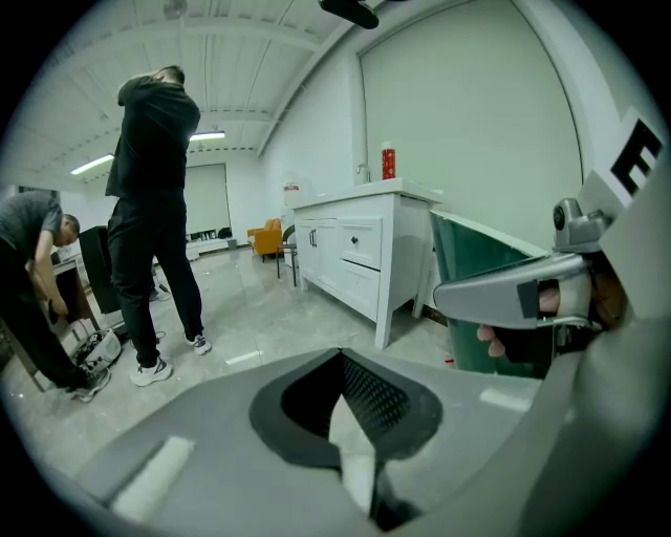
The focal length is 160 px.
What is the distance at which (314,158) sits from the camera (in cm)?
165.7

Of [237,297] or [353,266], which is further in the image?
[237,297]

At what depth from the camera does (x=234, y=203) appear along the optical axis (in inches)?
143.46

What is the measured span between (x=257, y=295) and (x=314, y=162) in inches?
64.16

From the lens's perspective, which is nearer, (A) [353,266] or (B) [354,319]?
(A) [353,266]

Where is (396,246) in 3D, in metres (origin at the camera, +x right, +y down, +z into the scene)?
(0.238, -0.091, 0.615)

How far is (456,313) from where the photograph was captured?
9.6 cm

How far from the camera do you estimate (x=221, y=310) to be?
111.6cm

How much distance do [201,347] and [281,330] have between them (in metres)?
0.490

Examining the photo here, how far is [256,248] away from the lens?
2.339 metres

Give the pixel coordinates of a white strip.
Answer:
(354,452)

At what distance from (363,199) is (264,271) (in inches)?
72.29

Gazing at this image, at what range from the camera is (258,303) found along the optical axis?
1248 mm

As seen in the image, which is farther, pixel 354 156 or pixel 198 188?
pixel 198 188

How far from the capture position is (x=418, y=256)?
2.700 feet

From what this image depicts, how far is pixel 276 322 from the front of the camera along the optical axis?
1.008 meters

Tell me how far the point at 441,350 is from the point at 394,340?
10.47 inches

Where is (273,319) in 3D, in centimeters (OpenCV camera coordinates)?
(-45.6, 35.2, 104.1)
